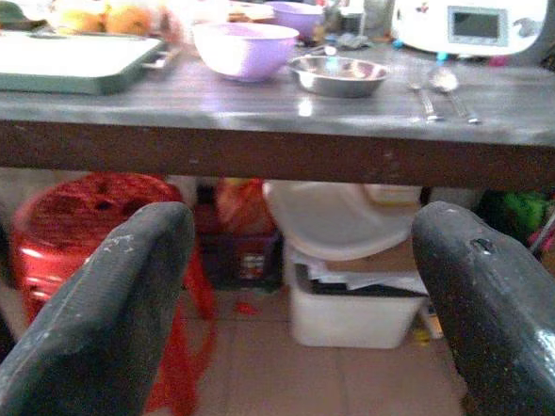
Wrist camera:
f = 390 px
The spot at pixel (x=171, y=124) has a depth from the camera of 41.8 centimetres.
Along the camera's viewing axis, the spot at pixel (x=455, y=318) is 7.8 centimetres out.
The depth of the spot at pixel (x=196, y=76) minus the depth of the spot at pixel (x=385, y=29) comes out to -43.0 centimetres.
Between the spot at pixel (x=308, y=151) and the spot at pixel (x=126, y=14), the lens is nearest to the spot at pixel (x=308, y=151).
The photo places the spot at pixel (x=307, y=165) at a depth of 44.7 centimetres.
